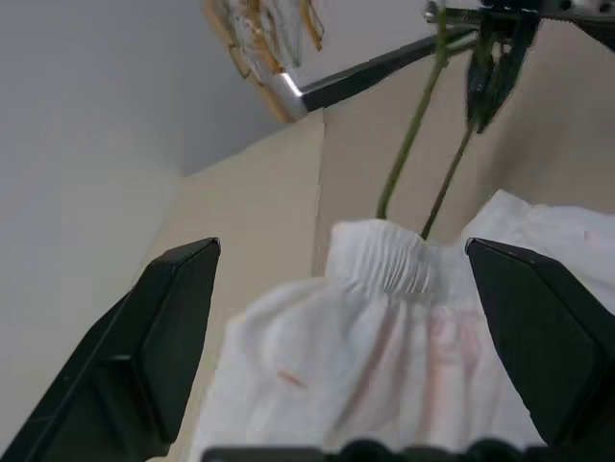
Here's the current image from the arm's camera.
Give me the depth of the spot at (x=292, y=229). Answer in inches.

Around 21.9 inches.

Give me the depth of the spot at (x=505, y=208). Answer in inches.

Around 14.0 inches.

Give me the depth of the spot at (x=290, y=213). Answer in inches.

Around 23.3 inches.

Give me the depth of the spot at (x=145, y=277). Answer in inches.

Around 2.9 inches.

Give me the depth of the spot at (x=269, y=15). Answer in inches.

Around 28.8 inches.

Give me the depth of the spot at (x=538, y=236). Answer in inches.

Around 12.5 inches.

